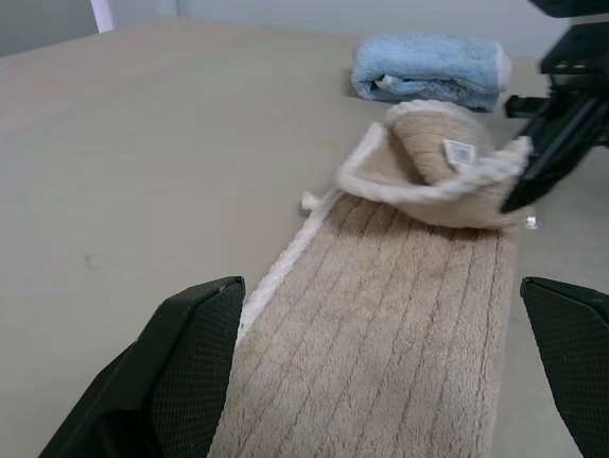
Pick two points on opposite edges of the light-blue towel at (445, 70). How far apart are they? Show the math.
True size ≈ 14.8 cm
Endpoints: (355, 62), (501, 76)
Apparent size = √((501 - 355)² + (76 - 62)²) = 147 px
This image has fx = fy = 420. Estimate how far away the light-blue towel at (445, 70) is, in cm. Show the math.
Distance from the camera = focal length · true size / apparent size = 420 · 14.8 / 147 = 42.3 cm
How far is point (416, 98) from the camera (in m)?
0.440
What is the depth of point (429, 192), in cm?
21.5
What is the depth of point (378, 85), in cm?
43.9
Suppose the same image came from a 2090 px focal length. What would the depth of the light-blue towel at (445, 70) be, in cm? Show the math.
Distance from the camera = focal length · true size / apparent size = 2090 · 14.8 / 147 = 210.4 cm
